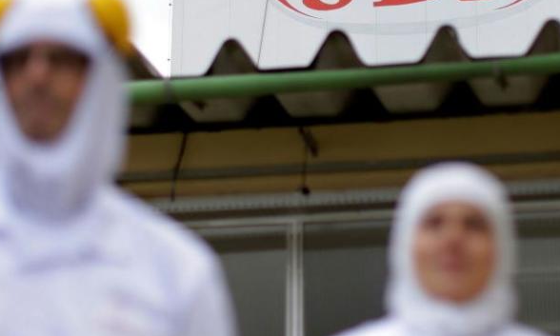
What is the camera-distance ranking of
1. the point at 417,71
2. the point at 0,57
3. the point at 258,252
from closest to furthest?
the point at 0,57 → the point at 417,71 → the point at 258,252

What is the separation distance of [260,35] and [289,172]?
9.48 m

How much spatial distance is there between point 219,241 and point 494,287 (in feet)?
13.1

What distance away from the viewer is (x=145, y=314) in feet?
8.25

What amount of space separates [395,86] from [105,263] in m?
3.49

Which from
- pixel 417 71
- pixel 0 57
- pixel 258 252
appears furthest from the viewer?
pixel 258 252

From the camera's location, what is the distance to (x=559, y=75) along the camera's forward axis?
6024 mm

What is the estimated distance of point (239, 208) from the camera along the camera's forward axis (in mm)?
6561

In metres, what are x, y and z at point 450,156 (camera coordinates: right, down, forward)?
(0.78, -0.05, 6.47)

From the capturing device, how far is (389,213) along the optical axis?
657 centimetres

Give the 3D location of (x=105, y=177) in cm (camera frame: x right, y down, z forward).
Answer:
(-32, 2, 259)

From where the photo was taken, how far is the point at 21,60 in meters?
2.57

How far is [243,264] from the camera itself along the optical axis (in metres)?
6.76

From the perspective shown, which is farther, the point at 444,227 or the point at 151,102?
the point at 151,102

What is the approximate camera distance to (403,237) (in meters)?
2.97

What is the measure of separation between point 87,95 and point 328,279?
4.15 meters

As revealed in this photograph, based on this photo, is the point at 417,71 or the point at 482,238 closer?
the point at 482,238

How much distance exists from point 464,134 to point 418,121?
219 millimetres

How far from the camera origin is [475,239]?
2.89 m

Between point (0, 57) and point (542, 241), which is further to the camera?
point (542, 241)

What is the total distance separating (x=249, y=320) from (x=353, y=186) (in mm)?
801

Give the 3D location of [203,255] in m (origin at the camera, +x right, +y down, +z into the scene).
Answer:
(-0.14, 0.16, 2.64)

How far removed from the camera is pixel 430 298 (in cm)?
290
